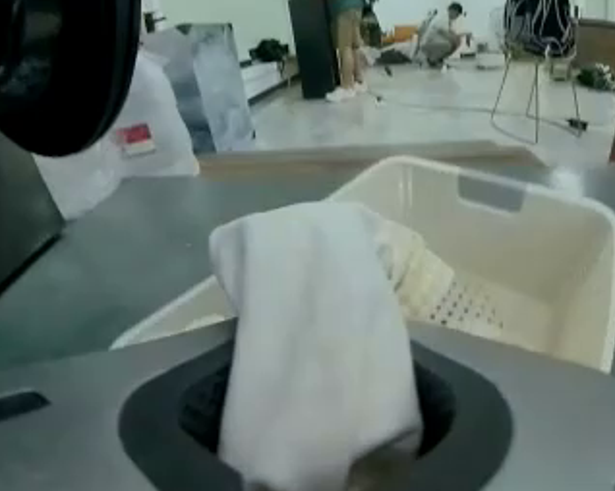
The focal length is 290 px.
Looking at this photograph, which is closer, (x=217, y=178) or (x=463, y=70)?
(x=217, y=178)

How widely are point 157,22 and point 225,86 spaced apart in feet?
2.06

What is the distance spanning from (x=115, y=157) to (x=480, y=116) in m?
2.13

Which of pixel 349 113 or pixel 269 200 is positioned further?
pixel 349 113

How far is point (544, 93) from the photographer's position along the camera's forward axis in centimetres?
196.1

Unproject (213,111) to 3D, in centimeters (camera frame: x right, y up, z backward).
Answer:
(-54.2, 73.6, -148.2)

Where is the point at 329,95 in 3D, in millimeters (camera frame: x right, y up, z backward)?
(213, 1462, -2592)

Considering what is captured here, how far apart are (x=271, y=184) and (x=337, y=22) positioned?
247.4cm

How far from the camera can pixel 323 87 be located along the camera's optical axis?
2665 mm

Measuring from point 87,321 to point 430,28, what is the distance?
4821 millimetres

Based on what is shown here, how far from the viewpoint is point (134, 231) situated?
0.59m

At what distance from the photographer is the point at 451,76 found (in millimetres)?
2986

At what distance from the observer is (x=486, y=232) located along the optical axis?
30.3cm

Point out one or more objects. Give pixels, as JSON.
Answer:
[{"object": "basket", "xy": [548, 267]}, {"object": "white cloth", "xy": [306, 327]}]

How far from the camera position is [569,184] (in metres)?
0.47

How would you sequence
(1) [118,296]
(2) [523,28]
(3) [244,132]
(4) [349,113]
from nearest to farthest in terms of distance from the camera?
(1) [118,296] < (2) [523,28] < (3) [244,132] < (4) [349,113]

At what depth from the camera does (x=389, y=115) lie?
2.03 m

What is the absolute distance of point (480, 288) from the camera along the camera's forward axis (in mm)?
332
